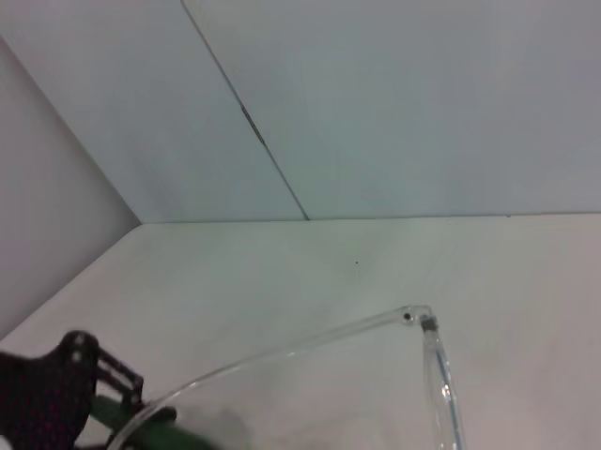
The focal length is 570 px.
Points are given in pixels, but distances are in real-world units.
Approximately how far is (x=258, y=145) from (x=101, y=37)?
0.217 meters

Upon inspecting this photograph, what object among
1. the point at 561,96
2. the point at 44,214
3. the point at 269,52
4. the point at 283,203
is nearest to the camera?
the point at 561,96

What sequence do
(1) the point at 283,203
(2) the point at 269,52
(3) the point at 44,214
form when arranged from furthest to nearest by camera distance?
(3) the point at 44,214 → (1) the point at 283,203 → (2) the point at 269,52

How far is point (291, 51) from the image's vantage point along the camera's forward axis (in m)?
0.514

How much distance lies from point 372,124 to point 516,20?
16.1 centimetres

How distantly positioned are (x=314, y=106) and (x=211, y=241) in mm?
290

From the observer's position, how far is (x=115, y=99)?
2.356 feet

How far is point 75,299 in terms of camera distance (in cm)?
80.5

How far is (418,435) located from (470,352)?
74mm

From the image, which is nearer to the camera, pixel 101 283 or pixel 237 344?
pixel 237 344

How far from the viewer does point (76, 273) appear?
34.39 inches

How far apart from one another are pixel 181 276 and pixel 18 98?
1.147 feet

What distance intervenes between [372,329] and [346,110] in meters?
0.204

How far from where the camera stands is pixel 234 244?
0.724m

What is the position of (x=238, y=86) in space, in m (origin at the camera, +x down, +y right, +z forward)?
(-0.143, -0.069, 0.581)

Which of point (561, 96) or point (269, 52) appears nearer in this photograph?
point (561, 96)

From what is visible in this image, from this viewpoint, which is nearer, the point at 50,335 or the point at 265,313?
the point at 265,313

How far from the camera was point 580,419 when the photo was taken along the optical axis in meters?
0.323

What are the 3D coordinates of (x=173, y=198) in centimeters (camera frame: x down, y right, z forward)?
(-4.0, -19.1, 81.3)

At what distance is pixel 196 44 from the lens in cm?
57.3

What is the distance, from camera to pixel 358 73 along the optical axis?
49.4 cm

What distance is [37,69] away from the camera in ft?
2.515

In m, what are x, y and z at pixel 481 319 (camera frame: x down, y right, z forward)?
(0.069, 0.129, 0.423)
